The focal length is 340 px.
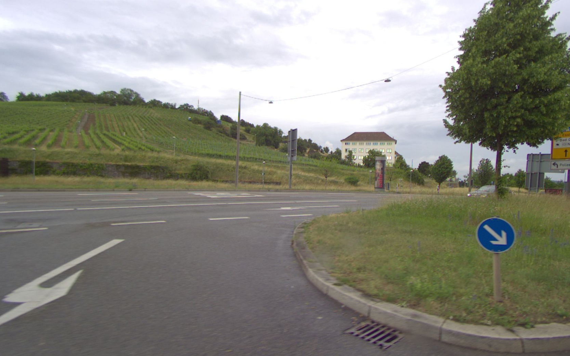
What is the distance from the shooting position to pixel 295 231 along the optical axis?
8.66 meters

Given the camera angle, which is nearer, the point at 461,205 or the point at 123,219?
the point at 123,219

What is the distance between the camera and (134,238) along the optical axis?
7.52 meters

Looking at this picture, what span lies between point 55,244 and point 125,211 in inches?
197

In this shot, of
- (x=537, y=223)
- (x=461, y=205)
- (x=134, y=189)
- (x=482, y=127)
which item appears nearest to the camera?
(x=537, y=223)

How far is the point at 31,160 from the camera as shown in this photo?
4899 centimetres

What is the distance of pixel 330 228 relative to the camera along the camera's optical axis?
8790mm

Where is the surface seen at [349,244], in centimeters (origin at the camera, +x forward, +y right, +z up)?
(692, 133, -133)

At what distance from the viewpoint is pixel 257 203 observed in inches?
648

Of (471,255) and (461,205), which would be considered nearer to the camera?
(471,255)

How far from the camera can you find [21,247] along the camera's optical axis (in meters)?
6.42

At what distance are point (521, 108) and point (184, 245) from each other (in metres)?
13.9

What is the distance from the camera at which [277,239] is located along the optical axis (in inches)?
322

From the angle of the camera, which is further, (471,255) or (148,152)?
(148,152)

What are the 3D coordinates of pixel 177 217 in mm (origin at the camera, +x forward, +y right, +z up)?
(11116, -3523, -1245)

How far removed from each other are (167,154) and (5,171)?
21791mm

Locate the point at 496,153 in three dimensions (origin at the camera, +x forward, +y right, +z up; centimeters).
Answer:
(1514, 958, 105)

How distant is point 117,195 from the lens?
676 inches

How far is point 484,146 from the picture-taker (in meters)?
15.6

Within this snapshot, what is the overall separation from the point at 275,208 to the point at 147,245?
8.09 meters

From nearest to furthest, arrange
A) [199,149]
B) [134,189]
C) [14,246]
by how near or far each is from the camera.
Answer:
[14,246]
[134,189]
[199,149]

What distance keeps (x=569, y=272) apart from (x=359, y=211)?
24.2 ft

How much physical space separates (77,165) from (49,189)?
37.0m
